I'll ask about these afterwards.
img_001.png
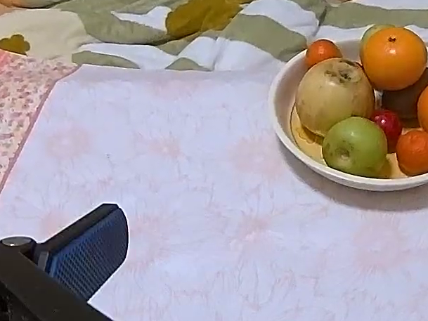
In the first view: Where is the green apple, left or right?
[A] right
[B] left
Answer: [A]
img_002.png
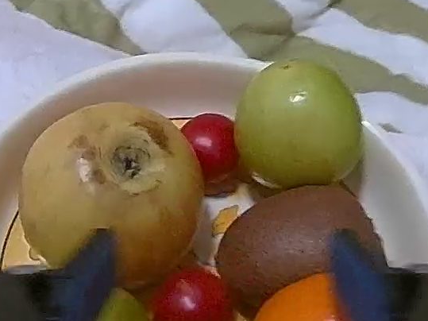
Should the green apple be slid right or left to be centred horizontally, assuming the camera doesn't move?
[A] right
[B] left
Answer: [B]
